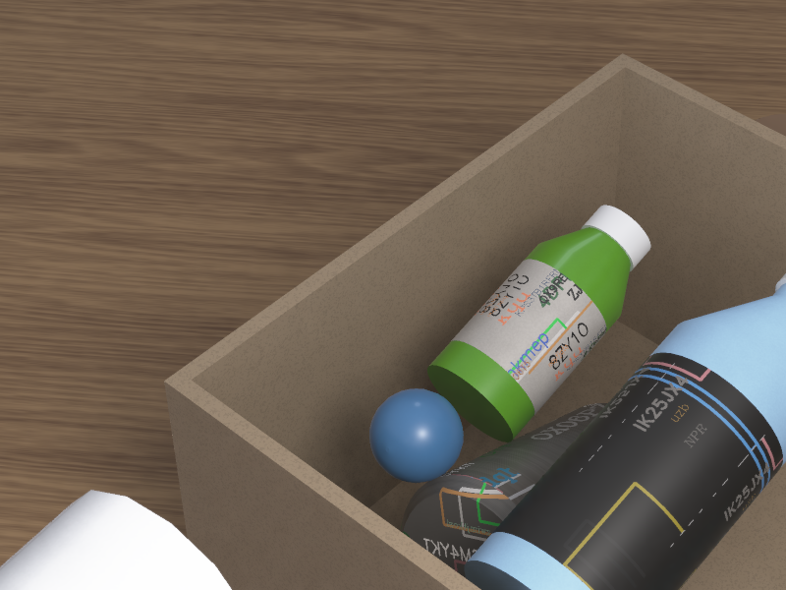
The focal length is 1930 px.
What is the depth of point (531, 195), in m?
0.929
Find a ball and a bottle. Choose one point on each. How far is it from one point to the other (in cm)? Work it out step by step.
Ball: pixel (416, 436), depth ≈ 79.8 cm
Bottle: pixel (539, 324), depth ≈ 83.8 cm
Gap in the image plane ≈ 7.1 cm
Depth gap = 83.8 − 79.8 = 4.0 cm
Distance = √(gap in the image plane² + depth gap²) = √(7.1² + 4.0²) = 8.1 cm
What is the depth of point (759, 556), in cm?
93.0
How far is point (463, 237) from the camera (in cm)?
90.0
